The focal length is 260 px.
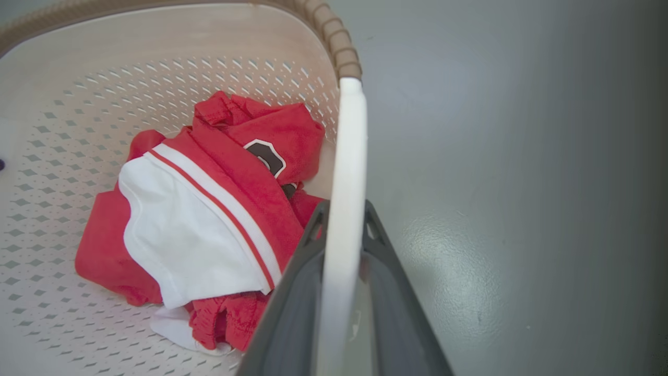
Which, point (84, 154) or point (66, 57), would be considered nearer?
point (66, 57)

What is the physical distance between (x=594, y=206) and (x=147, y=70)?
1.199ft

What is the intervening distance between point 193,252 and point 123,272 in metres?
0.08

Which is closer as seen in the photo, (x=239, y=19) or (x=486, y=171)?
(x=239, y=19)

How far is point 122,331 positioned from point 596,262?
1.195 feet

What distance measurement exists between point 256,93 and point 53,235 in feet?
0.72

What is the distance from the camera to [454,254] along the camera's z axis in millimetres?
213

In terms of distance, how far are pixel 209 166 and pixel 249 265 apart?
7.9 centimetres

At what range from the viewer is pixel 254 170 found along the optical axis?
0.643 feet

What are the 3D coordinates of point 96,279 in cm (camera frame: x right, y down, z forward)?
(-19.7, 7.8, 20.3)

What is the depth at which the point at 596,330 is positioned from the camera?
176 mm

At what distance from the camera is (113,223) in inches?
8.09

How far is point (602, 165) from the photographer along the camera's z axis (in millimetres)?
194

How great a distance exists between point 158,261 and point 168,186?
56 millimetres

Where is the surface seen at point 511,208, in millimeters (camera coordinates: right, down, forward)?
(147, 19, 210)

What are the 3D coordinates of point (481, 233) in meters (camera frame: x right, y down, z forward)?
(0.124, 0.040, 0.213)

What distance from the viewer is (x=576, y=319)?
18.5 cm

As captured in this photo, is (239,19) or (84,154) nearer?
(239,19)

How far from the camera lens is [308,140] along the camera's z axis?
0.703 ft

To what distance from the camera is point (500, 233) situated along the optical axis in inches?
8.23

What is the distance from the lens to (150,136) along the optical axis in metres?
0.22
